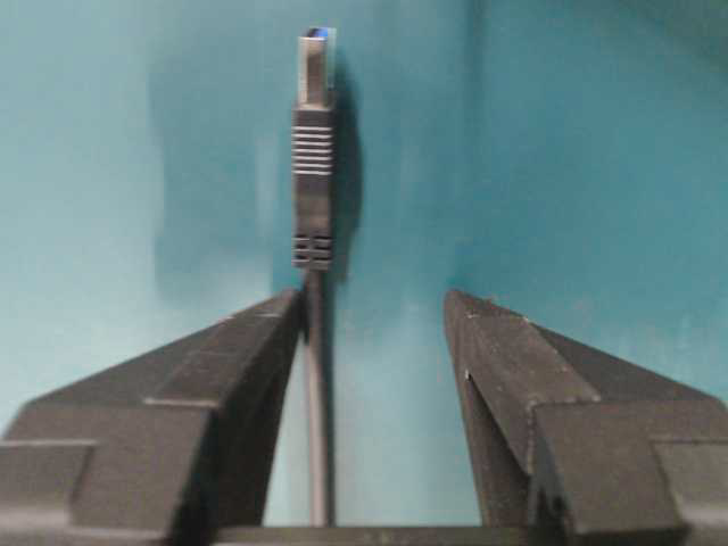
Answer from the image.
Prompt: Which of the spot at pixel (263, 279) and the spot at pixel (441, 33) is at the greater distance from the camera?
Response: spot at pixel (263, 279)

Prompt: Any idea how far the spot at pixel (441, 33) is from the spot at pixel (69, 299)? Report lengths in cm. Roughly is fine. Leave out the unit.
Response: 10

Prompt: Does the spot at pixel (69, 299) sit beyond the 8.6cm mark from the camera?
Response: yes

Prompt: Could you tell me how far apart the spot at pixel (263, 279) and the spot at pixel (687, 184) really are? Report lengths in cm. Roughly is fine. Leave out the unit.
Response: 9

Prompt: What's the depth to the spot at pixel (666, 256)? Report lengths in cm. Roughly is fine. Leave out the unit.
Response: 16

Prompt: the spot at pixel (687, 184) further than 40cm from cam
Response: no

